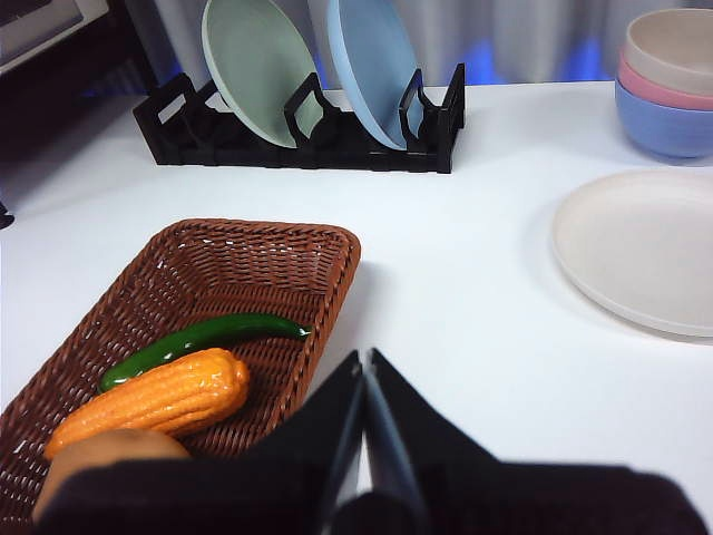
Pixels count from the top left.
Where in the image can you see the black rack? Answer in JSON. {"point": [301, 140]}
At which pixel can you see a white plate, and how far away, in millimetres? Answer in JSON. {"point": [642, 246], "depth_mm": 442}
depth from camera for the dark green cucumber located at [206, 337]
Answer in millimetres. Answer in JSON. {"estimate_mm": 385}
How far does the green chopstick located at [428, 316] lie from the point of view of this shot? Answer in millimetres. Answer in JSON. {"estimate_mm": null}
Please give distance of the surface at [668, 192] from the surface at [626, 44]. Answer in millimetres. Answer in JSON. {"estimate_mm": 151}
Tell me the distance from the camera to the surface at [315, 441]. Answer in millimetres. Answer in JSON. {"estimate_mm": 83}
